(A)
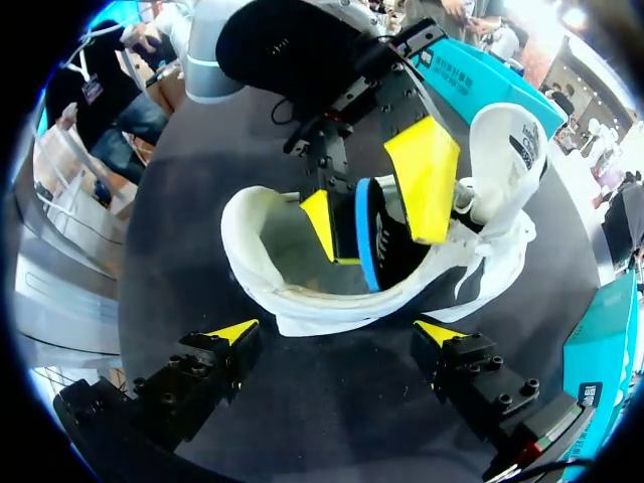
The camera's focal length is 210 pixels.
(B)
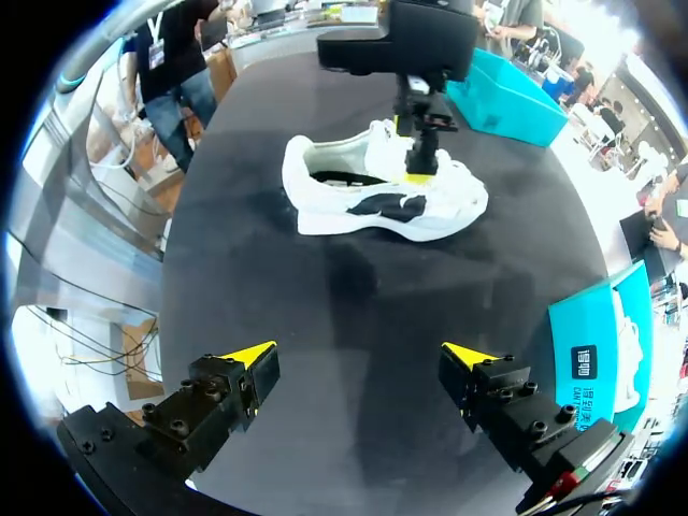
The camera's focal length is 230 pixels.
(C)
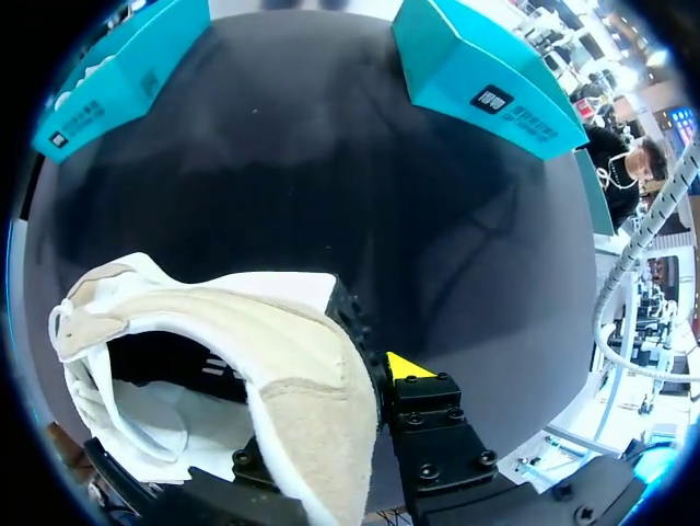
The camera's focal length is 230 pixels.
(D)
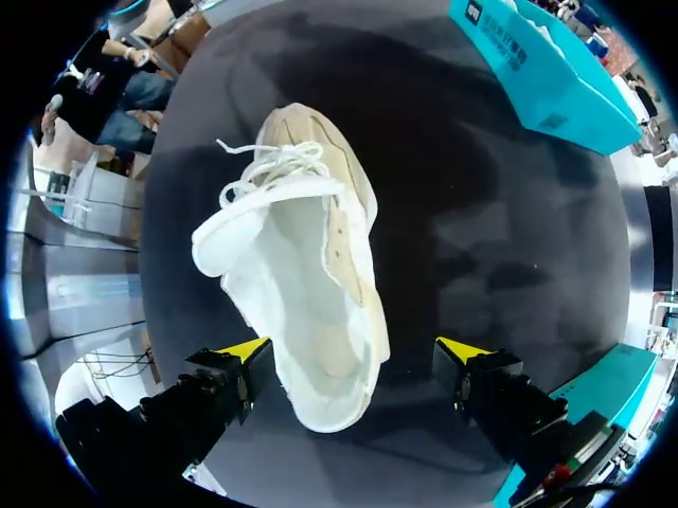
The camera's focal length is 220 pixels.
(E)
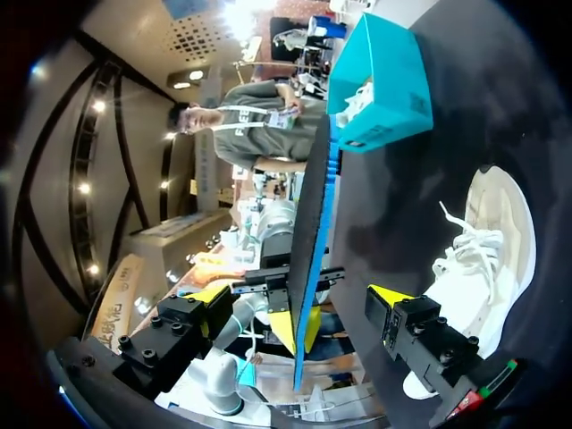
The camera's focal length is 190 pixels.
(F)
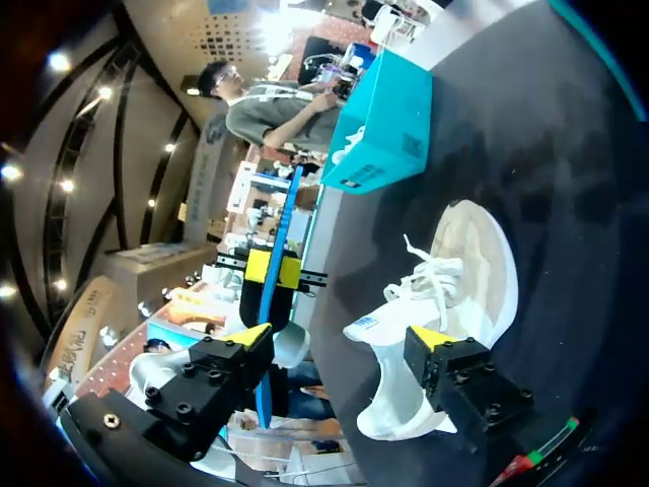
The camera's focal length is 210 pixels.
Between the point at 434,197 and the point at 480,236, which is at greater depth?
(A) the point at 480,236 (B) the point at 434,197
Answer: B
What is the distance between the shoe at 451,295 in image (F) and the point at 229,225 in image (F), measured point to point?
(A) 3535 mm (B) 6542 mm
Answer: B
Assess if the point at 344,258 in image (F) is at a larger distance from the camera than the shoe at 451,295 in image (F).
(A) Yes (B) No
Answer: A
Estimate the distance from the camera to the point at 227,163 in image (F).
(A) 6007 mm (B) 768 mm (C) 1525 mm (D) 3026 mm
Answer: A
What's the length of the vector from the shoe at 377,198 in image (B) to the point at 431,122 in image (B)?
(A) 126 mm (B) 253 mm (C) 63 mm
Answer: A
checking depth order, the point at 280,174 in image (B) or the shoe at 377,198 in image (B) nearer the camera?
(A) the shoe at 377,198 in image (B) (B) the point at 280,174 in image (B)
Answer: A
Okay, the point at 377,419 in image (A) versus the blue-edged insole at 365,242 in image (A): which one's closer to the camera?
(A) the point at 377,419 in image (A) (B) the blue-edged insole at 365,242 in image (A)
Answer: B
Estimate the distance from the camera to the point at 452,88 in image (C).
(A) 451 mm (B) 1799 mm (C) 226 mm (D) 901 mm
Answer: C
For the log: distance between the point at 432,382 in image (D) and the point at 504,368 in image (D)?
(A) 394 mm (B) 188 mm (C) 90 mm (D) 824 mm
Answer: B
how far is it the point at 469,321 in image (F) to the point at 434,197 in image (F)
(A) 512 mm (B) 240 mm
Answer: B
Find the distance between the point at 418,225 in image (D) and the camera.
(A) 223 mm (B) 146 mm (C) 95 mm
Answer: A
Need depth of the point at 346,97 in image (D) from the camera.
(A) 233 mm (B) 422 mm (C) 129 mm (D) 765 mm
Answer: A
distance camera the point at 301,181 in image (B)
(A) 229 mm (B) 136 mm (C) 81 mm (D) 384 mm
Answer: A
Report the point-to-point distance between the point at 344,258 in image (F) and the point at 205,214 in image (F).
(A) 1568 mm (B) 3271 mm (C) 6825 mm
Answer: C
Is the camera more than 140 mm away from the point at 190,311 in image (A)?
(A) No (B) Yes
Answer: B
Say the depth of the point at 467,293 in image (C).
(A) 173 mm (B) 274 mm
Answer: B
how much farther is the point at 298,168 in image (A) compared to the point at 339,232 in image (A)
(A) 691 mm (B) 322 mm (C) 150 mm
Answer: C
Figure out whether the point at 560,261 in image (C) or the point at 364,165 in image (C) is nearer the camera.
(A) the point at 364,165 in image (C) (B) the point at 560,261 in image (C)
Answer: A
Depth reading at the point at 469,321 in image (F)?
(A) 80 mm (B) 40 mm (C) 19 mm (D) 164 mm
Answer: D
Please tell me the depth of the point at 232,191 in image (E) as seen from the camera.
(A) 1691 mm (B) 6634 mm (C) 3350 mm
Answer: B
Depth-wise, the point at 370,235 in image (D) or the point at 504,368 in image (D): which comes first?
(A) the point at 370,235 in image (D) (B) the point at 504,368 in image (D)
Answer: B
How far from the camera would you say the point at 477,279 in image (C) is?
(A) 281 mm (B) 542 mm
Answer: A
